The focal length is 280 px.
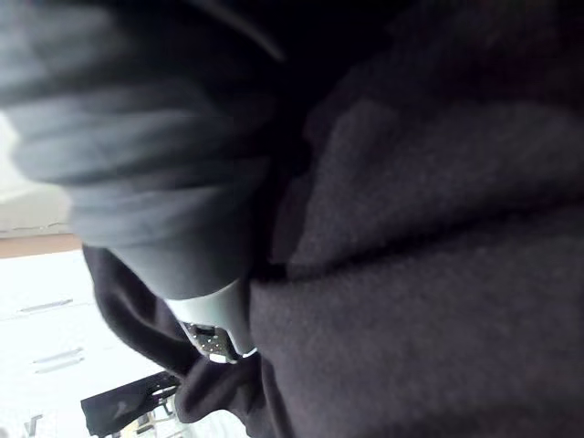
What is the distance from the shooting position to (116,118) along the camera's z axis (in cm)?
6.2

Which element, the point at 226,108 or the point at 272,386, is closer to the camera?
the point at 226,108

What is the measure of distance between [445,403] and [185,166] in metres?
0.086

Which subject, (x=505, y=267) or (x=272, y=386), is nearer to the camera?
(x=505, y=267)

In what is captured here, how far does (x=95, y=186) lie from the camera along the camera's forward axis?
0.073 metres

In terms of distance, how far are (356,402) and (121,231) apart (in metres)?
0.083

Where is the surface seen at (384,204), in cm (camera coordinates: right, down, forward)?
(2.6, -0.6, 7.1)

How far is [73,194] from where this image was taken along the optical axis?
0.251 feet

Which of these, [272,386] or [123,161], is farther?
[272,386]

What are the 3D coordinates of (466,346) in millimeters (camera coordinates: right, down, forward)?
(42, 27, 63)

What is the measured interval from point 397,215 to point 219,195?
4.8cm

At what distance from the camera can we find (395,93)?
73mm

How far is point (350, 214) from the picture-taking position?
7.6 centimetres

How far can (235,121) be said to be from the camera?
7.1cm

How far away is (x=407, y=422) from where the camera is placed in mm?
69

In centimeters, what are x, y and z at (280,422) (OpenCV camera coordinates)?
(-0.1, 7.6, 10.8)

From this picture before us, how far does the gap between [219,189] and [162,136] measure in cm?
1.9

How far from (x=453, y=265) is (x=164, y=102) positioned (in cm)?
7.6

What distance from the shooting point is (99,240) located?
0.084 m

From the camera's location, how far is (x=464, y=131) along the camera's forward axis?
0.205ft

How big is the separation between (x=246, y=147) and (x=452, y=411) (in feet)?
0.275
